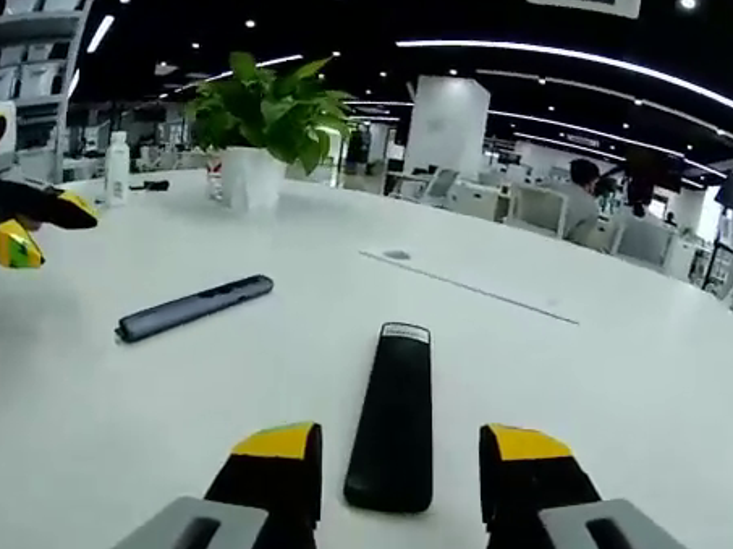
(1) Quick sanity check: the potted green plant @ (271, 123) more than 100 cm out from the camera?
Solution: no
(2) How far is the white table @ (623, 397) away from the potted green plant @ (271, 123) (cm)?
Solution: 61.1
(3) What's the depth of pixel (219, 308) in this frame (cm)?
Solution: 26.4
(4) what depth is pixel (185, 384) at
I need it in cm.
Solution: 17.5
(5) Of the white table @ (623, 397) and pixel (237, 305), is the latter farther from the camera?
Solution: yes
